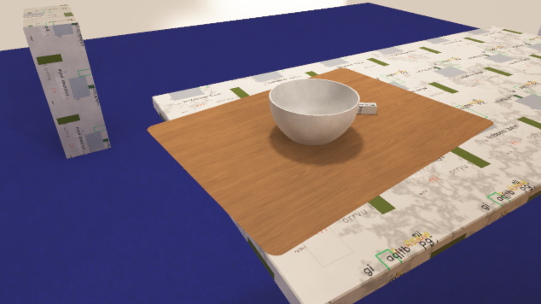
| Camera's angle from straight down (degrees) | 57 |
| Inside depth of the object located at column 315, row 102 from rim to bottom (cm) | 7.8 |
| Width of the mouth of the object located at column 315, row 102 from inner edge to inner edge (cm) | 16.5 |
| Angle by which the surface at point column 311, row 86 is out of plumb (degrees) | 6 |
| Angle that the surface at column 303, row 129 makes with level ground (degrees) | 75 |
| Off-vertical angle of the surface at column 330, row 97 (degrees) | 17 |
